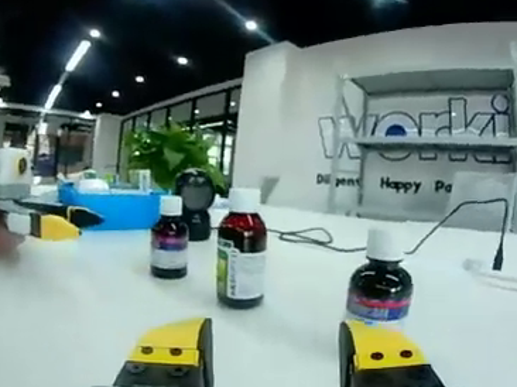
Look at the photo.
Looking at the dark brown medicine bottle at (240, 230), how wide is it (cm)?

Around 4.5 centimetres

What's the distance from my viewpoint to the smaller bottle at (168, 233) (cm)?

Around 32.3 centimetres

